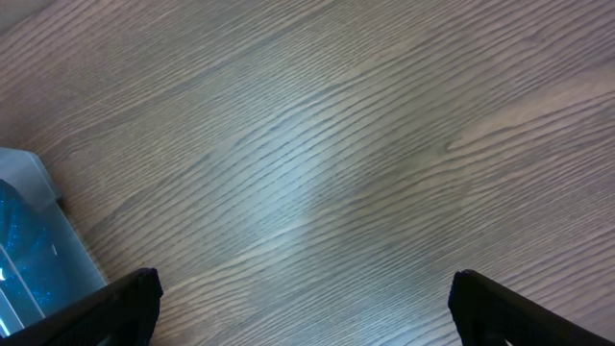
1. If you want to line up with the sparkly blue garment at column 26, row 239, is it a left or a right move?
left
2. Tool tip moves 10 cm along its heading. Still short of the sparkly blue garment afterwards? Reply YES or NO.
YES.
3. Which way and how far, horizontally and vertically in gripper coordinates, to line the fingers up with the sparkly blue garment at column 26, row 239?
28.9 cm to the left and 12.5 cm down.
